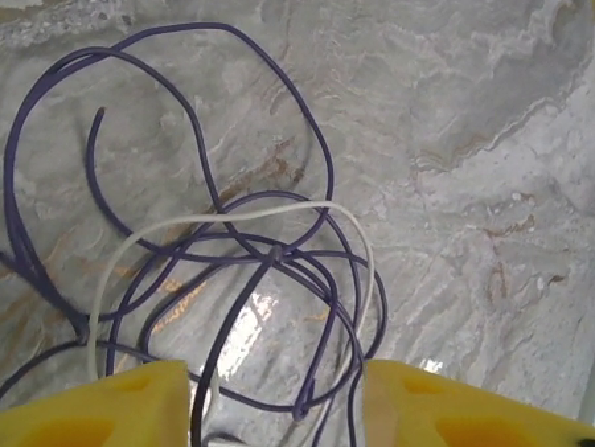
Can you tell how far the spot at (485, 3) is from the camera, in centimeters? -> It's about 23.4 cm away.
Can you tell how far the spot at (517, 102) is from the camera, in centimeters? -> It's about 24.1 cm away.
Can you tell how far the spot at (522, 336) is from the camera, in centimeters? -> It's about 23.0 cm away.
Can you tell how far the spot at (7, 246) is from the camera, in centimeters? -> It's about 12.2 cm away.
Can you tell how far the spot at (99, 368) is from the camera, in centimeters? -> It's about 13.3 cm away.
Can you tell how far the spot at (434, 421) is from the camera, in centimeters? -> It's about 7.1 cm away.
